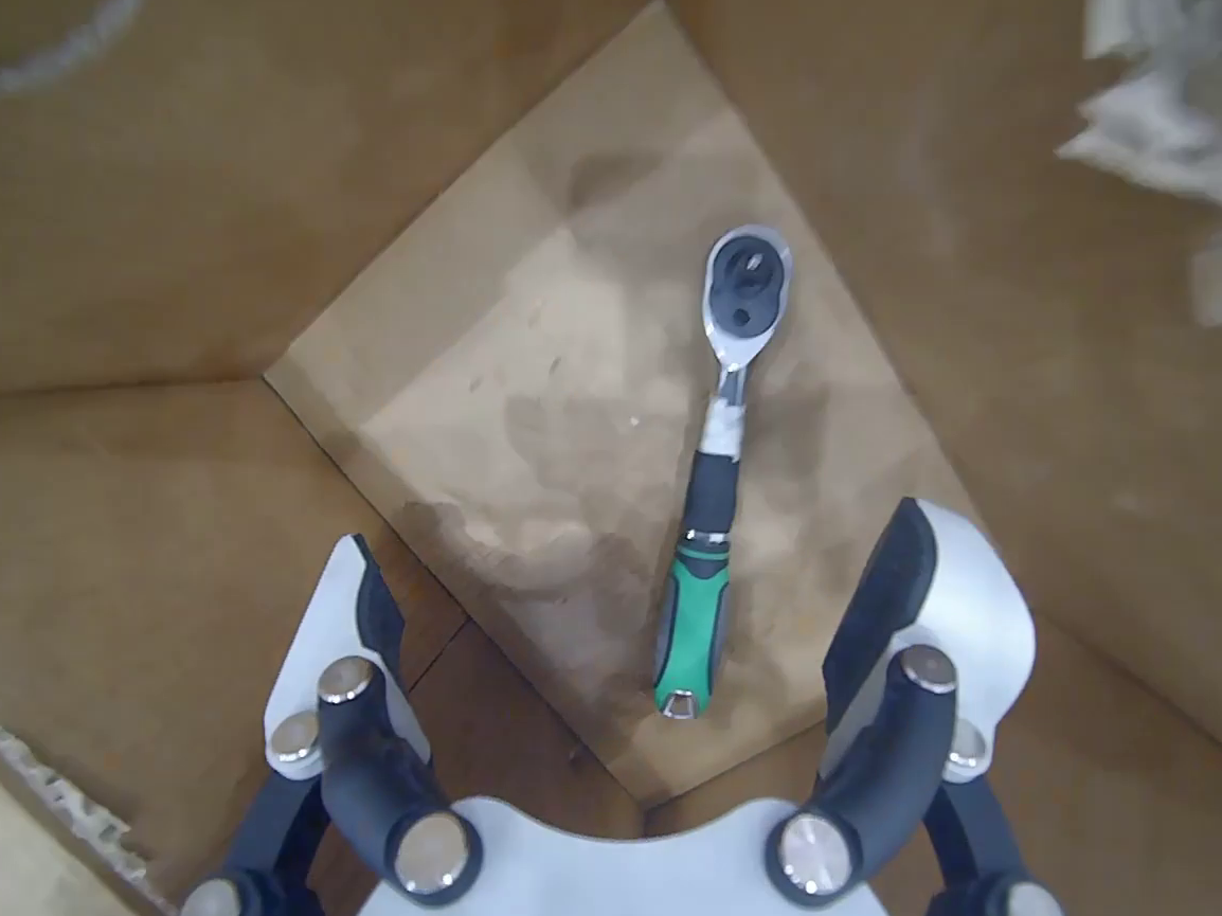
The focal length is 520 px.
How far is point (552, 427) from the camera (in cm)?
21.8
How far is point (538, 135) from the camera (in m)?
0.182
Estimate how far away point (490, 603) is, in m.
0.246
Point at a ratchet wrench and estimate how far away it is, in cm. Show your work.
Pixel: (716, 473)
Edge pixels: (689, 719), (754, 226)
Span in the image = sqrt((754 - 689)^2 + (719 - 226)^2) = 497 px
Real span: about 19.9 cm
Depth = focal length * real span / span in the image = 520 * 19.9 / 497 = 20.8 cm
